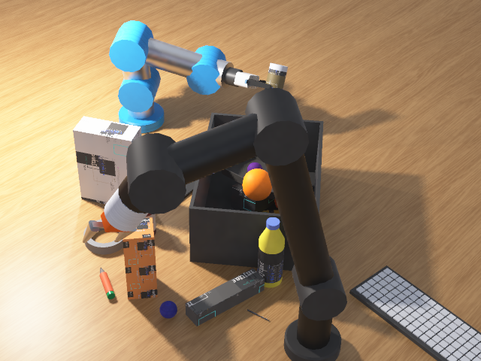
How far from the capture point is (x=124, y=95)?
7.759 feet

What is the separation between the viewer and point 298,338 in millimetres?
1775

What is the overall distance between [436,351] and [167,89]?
124.7 cm

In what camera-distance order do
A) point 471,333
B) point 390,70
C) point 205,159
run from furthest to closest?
1. point 390,70
2. point 471,333
3. point 205,159

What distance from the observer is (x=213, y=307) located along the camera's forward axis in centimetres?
185.5

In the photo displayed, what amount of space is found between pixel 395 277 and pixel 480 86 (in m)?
0.979

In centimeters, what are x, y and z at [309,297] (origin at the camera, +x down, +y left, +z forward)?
(23.1, -13.6, 163.7)

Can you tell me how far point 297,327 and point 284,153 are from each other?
1.805ft

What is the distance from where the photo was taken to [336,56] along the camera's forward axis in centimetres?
281.3

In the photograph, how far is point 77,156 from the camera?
2099 mm

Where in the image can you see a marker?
(107, 284)

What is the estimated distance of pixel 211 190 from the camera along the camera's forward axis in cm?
222.7

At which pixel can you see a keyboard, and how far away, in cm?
(418, 317), 187.2 cm

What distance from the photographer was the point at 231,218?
191.5 centimetres

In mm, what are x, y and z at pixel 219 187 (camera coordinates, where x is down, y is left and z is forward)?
(19, 58, 2237)

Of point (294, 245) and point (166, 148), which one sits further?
point (294, 245)

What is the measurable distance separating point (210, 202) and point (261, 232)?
292mm

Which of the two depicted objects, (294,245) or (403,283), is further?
(403,283)

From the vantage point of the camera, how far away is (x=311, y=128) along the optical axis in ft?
7.248
